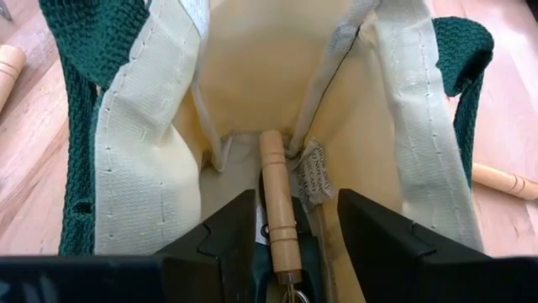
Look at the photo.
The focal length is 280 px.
### Lateral offset, tool tip to the pale wooden handle at pixel <18, 55>, in cm?
left 20.8

### What distance along the pointing axis separates the jaws from the pale wooden handle at pixel <18, 55>, in cm? Number only.
13.0

### As seen by the hand camera, should the hand move up or down to line up on the pale wooden handle at pixel <18, 55>?
up

